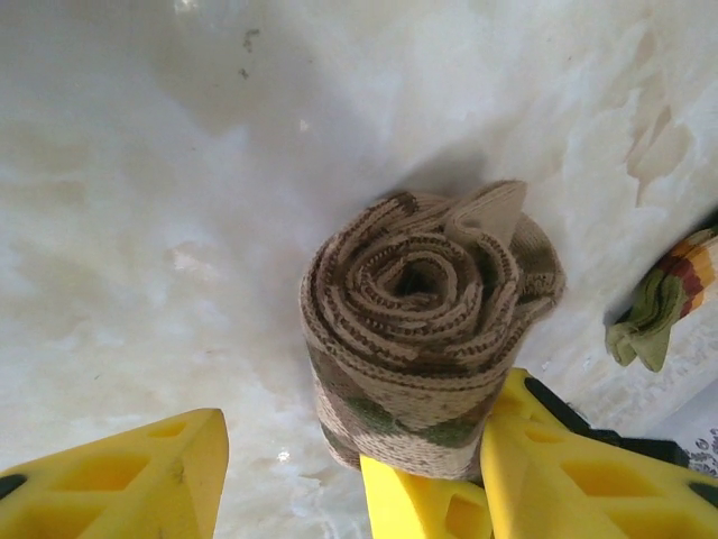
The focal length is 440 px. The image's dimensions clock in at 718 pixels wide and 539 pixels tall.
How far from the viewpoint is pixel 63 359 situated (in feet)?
0.329

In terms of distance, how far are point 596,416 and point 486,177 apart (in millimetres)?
348

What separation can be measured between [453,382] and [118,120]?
7.6 centimetres

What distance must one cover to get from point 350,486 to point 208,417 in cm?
16.9

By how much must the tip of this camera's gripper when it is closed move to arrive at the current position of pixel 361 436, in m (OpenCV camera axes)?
(0.002, 0.005, 0.013)

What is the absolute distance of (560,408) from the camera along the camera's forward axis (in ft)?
0.459

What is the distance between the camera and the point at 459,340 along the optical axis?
8.2cm

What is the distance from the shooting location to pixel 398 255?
0.092 metres

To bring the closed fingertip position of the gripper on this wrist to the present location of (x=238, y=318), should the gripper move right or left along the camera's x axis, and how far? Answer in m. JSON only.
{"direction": "left", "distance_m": 0.031}

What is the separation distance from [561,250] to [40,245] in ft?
0.554

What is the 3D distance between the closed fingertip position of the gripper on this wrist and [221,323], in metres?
0.046

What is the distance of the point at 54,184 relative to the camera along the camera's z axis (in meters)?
0.077

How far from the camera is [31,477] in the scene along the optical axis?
0.209ft

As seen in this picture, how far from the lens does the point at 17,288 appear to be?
85mm

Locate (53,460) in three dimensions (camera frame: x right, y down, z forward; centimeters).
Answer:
(-4.7, 3.0, 6.9)

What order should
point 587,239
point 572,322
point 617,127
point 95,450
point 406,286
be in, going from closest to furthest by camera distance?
point 95,450
point 406,286
point 617,127
point 587,239
point 572,322

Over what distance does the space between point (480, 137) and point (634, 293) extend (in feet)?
0.588

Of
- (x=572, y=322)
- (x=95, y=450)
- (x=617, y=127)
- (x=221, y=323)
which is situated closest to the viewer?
(x=95, y=450)

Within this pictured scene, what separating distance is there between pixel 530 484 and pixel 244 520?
0.166 metres

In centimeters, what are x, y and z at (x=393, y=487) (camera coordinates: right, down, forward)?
(1.2, 6.0, 12.3)

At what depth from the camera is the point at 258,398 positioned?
0.471ft

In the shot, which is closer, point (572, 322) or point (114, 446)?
point (114, 446)

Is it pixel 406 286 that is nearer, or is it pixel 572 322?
pixel 406 286

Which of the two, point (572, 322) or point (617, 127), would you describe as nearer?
point (617, 127)

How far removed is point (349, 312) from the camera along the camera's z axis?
0.283ft

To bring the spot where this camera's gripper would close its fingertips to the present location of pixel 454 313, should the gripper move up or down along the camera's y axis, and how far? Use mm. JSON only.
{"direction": "up", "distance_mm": 27}

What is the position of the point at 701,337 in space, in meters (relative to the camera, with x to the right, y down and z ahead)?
(0.307, 0.056, 0.383)
